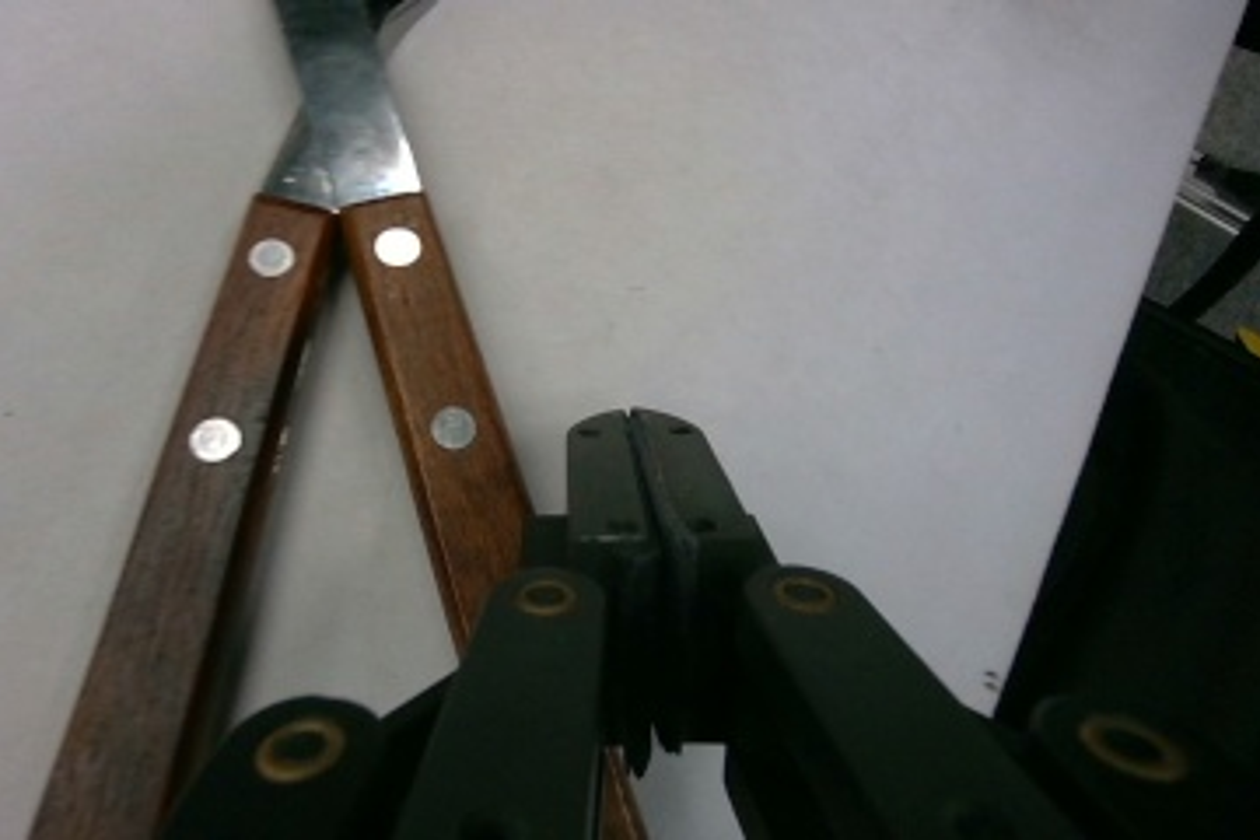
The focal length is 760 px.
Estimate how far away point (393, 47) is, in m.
0.13
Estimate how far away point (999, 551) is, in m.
0.12
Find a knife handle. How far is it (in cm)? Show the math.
Location: (138, 726)
Opposite edges: (145, 512), (254, 550)
Size in pixels = sqrt((254 - 145)^2 + (550 - 512)^2) = 115 px
Actual size: about 1.4 cm
Distance from the camera = focal length * actual size / size in pixels = 760 * 1.4 / 115 = 9.3 cm
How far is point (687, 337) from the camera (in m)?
0.12
